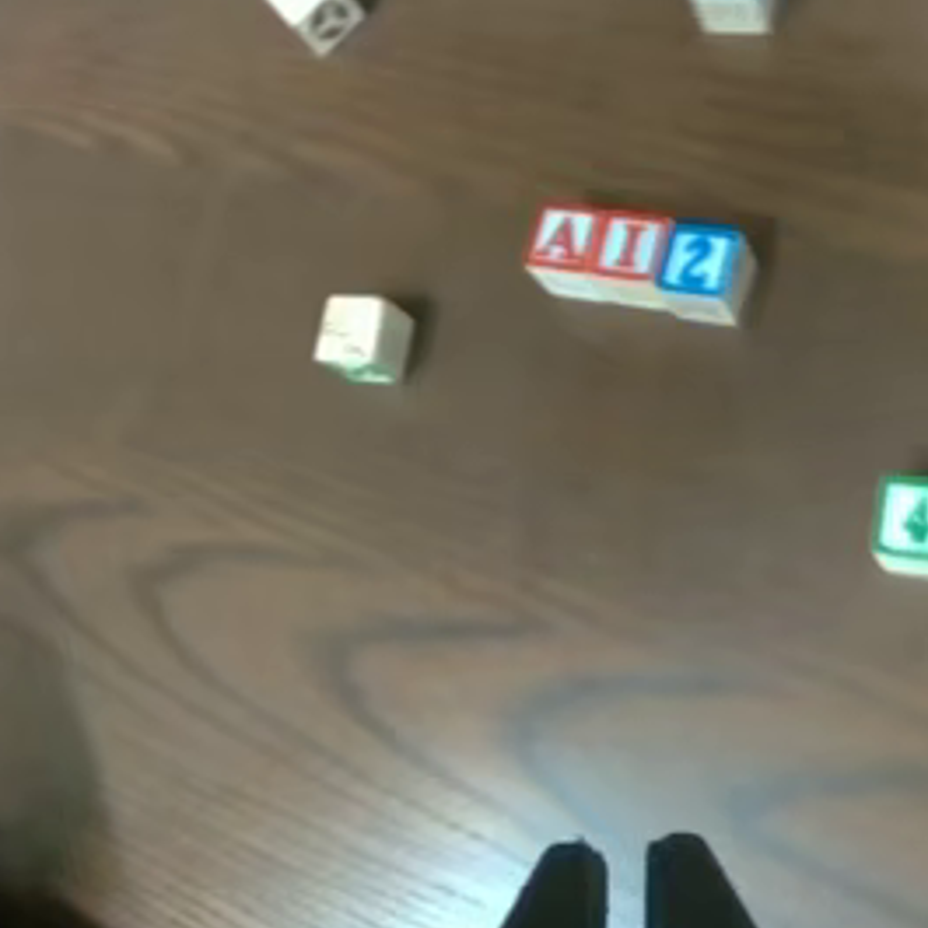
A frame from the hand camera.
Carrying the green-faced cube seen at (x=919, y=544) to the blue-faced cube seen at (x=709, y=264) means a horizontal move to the left in the frame.
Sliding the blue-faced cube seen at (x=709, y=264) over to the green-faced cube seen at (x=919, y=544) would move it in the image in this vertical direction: down.
